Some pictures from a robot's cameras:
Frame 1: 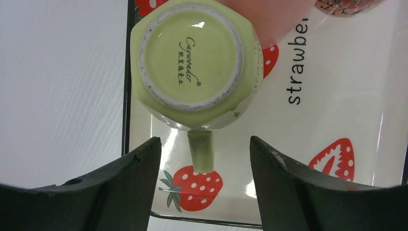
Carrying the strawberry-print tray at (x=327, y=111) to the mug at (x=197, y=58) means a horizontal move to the left in the frame.
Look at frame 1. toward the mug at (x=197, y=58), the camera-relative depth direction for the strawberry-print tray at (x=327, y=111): closer
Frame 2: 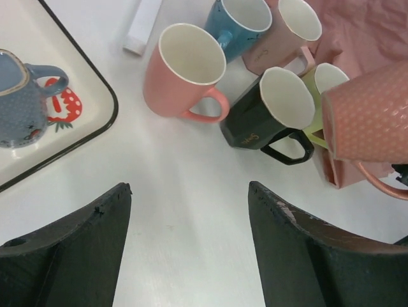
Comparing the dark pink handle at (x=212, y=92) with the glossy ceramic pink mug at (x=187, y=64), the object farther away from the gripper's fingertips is the glossy ceramic pink mug.
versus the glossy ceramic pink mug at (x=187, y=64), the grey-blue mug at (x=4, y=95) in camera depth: closer
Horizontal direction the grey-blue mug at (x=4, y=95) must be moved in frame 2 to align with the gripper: right.
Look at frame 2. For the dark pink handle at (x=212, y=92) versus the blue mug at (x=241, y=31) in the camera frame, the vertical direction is down.
